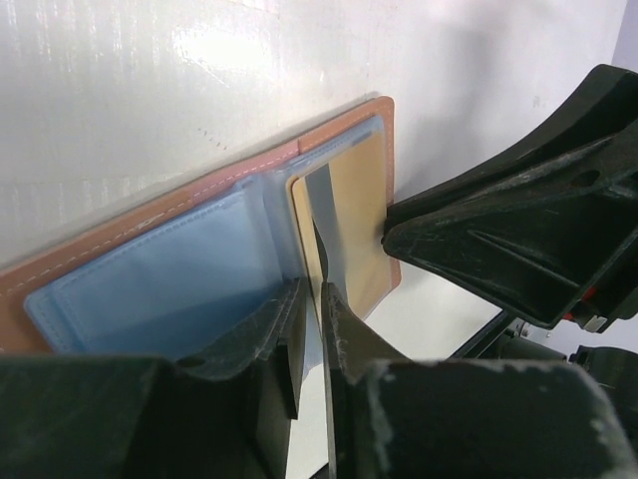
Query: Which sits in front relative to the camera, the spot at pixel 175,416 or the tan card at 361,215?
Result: spot at pixel 175,416
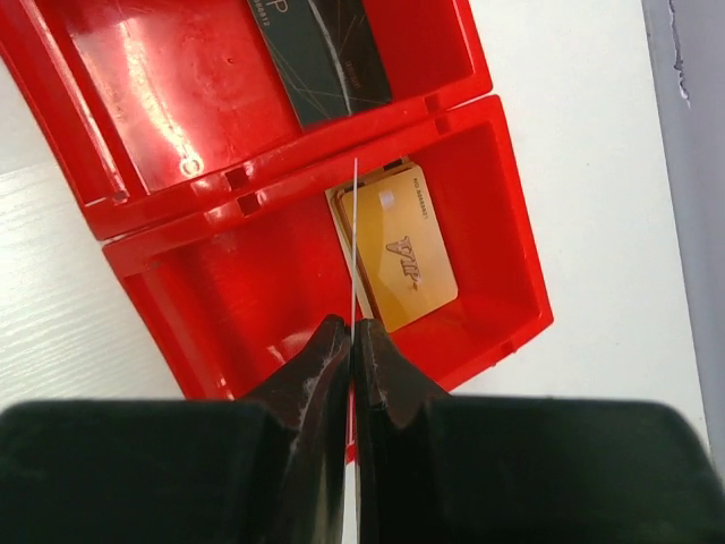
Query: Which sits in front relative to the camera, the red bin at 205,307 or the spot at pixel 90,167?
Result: spot at pixel 90,167
